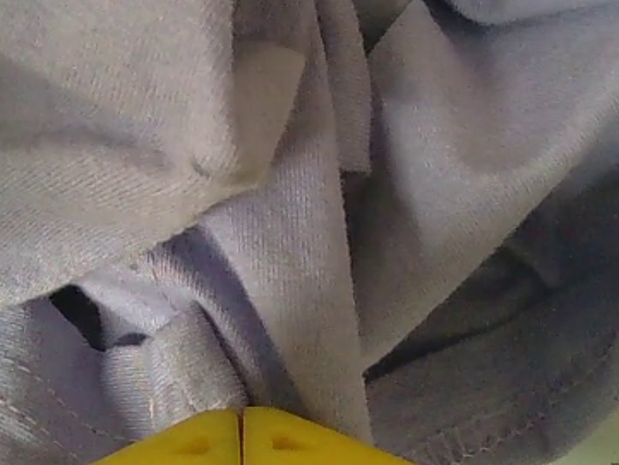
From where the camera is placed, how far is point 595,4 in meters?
0.102

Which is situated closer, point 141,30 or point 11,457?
point 141,30

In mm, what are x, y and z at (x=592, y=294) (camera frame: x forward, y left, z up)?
(121, -48, -10)

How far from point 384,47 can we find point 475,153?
22 mm

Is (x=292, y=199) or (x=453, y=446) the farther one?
(x=453, y=446)

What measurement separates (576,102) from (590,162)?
0.014 m

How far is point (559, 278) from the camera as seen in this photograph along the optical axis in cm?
12.4

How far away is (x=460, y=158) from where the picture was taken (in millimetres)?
97

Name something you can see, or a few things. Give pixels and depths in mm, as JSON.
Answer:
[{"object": "rumpled lavender t-shirt", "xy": [55, 33], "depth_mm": 75}]

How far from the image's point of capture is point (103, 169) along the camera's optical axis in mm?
82

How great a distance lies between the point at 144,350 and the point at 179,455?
2.7 centimetres

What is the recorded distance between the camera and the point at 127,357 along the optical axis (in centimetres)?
10.4

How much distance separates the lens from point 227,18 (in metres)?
0.068

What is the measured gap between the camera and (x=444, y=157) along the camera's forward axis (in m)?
0.098

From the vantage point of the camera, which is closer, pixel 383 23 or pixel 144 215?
pixel 144 215

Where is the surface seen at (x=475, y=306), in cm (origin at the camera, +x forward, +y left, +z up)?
(12.6, -3.0, -1.3)

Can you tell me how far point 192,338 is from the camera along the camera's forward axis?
95 millimetres

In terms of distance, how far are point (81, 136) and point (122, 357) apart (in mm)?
39
